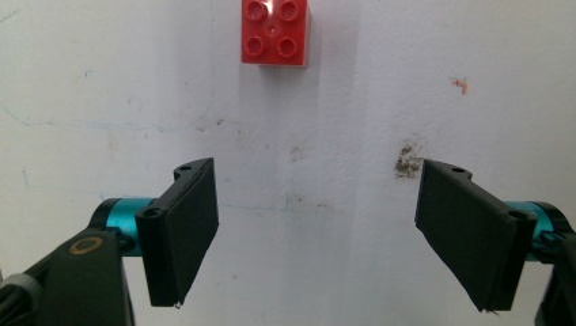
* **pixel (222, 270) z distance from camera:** 228 millimeters
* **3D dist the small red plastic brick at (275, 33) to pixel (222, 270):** 175 millimeters
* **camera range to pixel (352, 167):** 195 millimeters
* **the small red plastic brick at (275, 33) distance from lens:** 141 millimeters
